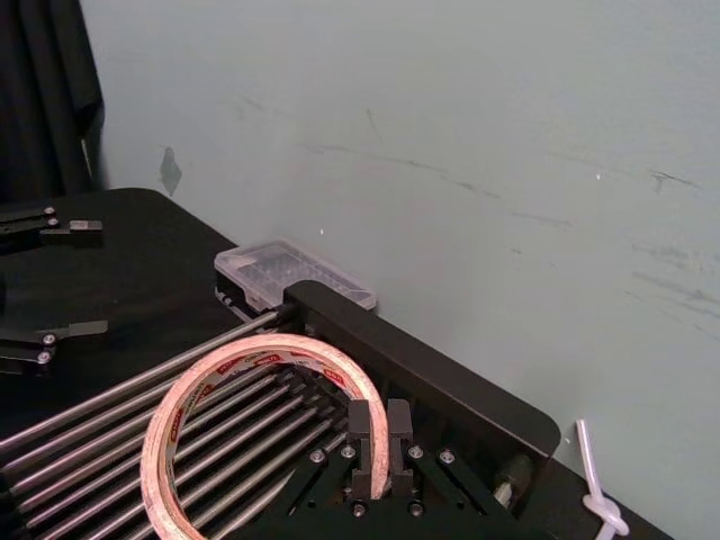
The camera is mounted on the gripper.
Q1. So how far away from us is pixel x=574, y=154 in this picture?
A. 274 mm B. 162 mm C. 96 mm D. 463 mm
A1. A

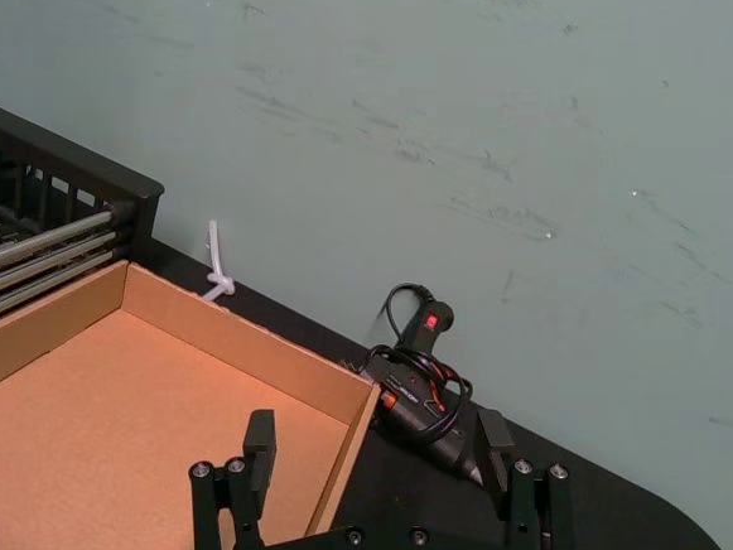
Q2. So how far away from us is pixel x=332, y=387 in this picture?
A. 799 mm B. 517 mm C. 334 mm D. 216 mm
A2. C

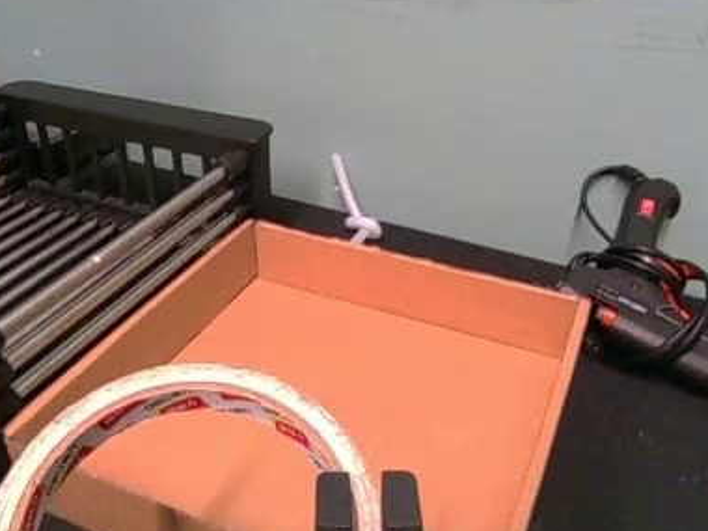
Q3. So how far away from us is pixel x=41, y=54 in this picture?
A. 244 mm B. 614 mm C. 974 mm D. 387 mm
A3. B

